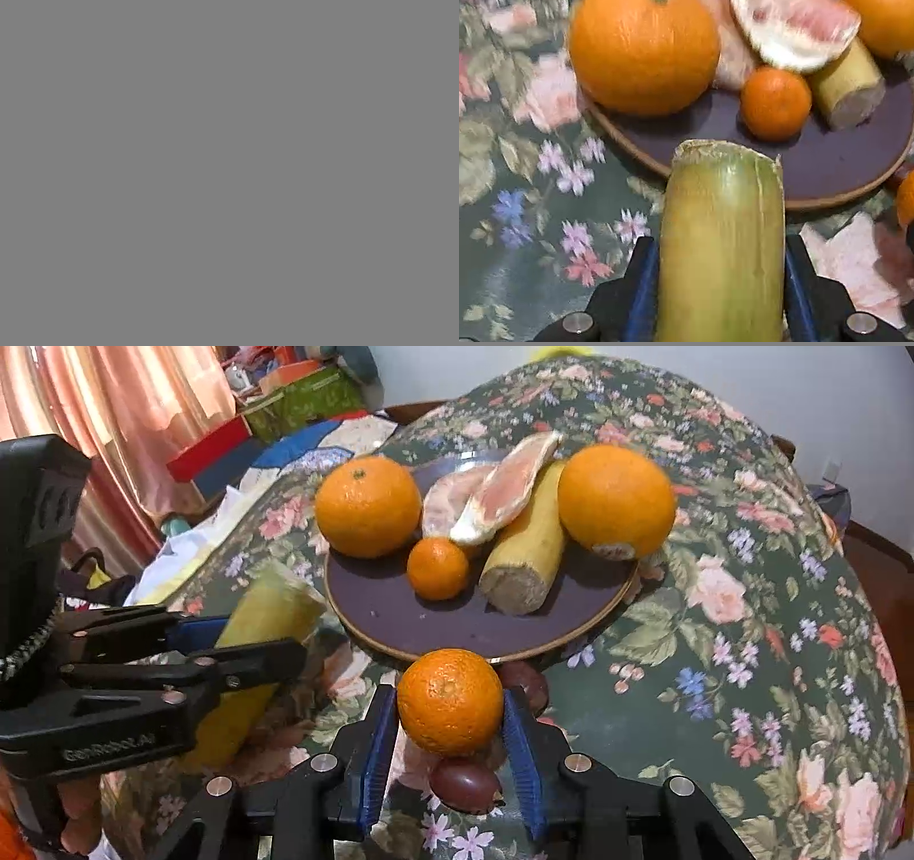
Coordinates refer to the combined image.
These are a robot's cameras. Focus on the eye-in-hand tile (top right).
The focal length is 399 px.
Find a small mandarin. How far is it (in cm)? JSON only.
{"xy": [777, 103], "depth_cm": 17.7}
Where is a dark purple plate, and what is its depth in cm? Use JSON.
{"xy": [851, 144], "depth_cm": 20.0}
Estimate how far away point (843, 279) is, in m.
0.154
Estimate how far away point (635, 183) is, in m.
0.167
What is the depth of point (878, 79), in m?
0.187
